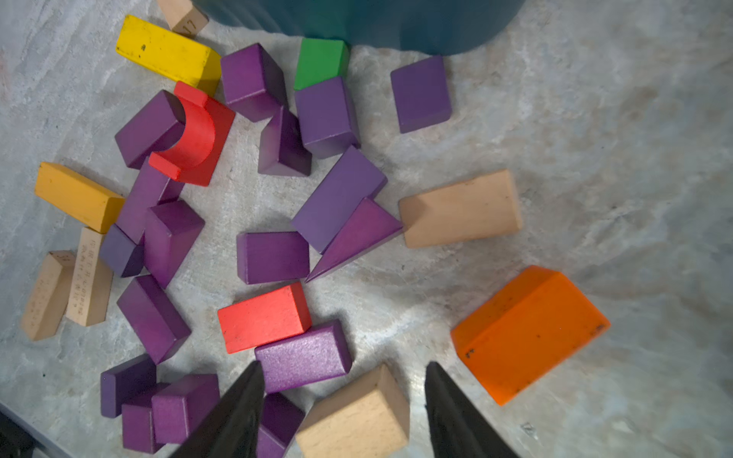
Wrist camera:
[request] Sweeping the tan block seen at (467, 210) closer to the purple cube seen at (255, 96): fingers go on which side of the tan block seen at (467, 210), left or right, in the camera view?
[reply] right
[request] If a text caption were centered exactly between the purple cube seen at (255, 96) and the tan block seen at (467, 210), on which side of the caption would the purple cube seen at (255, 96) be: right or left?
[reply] left
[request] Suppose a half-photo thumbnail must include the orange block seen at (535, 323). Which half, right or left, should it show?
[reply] right
